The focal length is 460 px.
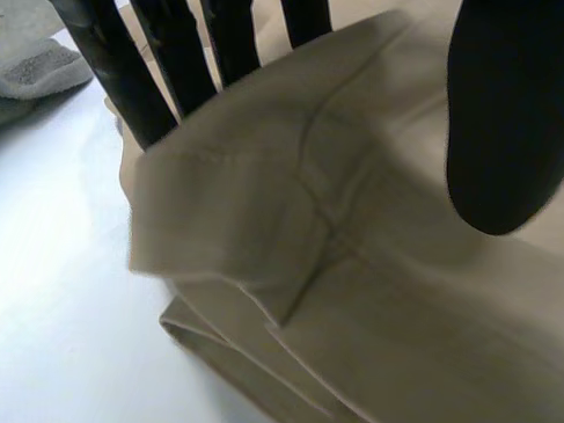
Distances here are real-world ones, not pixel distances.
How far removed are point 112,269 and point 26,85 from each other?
0.24 m

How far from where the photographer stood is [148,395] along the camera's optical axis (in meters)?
0.17

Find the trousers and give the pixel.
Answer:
(388, 291)

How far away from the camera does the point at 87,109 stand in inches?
13.83

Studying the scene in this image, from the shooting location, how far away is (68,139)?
32.9 cm

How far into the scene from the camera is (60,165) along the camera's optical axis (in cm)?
30.7

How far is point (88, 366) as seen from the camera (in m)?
0.19

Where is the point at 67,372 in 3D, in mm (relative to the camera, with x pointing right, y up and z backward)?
(-86, -65, -188)

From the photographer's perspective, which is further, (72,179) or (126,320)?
(72,179)

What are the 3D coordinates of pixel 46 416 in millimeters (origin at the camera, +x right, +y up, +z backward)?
(-89, -78, -177)

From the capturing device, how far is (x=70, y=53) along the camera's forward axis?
1.285 ft

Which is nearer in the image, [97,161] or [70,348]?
[70,348]

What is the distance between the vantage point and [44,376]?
0.626 feet

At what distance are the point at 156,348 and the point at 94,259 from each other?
7.2 cm

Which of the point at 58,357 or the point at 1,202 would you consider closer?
the point at 58,357

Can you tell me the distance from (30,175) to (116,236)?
0.12 metres

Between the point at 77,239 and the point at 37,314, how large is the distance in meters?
0.04

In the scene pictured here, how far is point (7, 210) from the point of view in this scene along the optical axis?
0.29 metres
